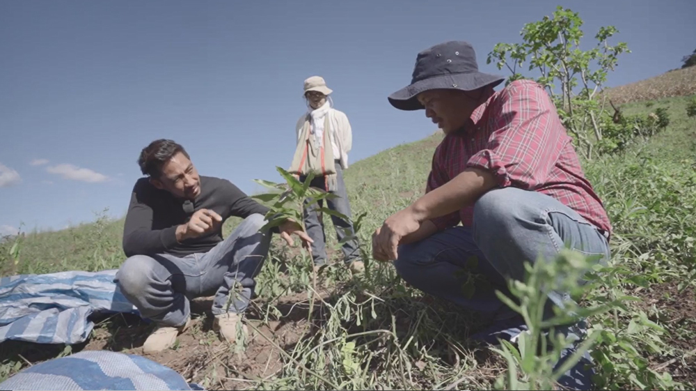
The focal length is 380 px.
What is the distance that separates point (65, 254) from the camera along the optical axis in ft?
16.9

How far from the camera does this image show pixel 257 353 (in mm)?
1564

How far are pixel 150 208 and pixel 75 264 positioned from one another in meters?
2.70

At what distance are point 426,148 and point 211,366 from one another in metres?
11.9

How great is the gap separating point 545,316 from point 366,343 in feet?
1.94

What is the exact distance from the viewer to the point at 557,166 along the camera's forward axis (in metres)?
1.35

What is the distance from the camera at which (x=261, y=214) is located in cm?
211

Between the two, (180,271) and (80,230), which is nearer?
(180,271)

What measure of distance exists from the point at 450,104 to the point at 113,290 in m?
2.10

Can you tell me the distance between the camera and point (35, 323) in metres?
1.97

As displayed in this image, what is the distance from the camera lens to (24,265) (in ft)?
10.2

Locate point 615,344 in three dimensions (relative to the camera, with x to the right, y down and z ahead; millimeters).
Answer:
(762, 424, 1089)

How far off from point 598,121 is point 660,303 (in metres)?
4.88

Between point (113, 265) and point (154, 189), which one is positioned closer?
point (154, 189)

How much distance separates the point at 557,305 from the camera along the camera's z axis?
45.2 inches

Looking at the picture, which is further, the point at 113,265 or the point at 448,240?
the point at 113,265

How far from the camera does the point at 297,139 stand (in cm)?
311

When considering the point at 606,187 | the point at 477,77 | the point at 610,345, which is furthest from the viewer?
the point at 606,187

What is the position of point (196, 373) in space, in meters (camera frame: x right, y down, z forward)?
(-0.58, 0.68, 1.47)

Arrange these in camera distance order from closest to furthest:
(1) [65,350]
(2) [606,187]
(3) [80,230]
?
(1) [65,350] < (2) [606,187] < (3) [80,230]

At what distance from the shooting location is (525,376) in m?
1.08

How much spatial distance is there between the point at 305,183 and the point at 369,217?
218cm

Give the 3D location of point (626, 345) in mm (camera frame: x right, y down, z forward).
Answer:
(734, 394, 1007)
